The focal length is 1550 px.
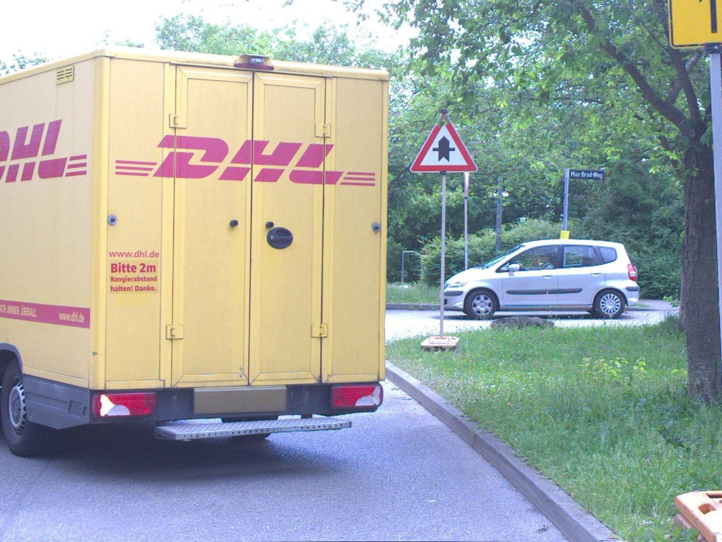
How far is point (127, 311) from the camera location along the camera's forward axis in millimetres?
9310

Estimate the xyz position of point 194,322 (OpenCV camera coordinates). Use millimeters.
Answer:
(-1025, 313, 9513)

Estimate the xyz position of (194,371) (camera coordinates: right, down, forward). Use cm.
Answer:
(-102, 61, 948)

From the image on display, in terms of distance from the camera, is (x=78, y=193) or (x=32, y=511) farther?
(x=78, y=193)

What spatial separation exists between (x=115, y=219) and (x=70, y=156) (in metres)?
0.79

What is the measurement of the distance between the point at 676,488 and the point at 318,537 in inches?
79.1

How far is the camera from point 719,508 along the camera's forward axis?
24.5ft

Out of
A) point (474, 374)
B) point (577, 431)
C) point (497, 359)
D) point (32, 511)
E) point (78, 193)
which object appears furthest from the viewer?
point (497, 359)

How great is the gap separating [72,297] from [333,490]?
6.68 feet

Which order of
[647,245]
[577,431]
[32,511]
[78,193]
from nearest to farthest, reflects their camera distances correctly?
[32,511]
[78,193]
[577,431]
[647,245]

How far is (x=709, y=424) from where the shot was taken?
10513 millimetres

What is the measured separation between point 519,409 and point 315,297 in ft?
10.2

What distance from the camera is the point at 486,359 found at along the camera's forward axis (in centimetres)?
1790

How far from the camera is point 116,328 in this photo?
365 inches

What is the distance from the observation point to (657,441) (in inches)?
367

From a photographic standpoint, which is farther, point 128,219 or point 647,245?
point 647,245

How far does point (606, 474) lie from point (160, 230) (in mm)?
3045

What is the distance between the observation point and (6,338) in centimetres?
1107

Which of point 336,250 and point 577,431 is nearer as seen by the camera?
point 336,250

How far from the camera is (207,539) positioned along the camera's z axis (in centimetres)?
806

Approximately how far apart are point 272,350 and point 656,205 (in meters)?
27.9

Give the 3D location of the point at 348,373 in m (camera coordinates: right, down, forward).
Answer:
(-0.08, 0.66, 10.00)

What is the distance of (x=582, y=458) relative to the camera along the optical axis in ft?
31.9
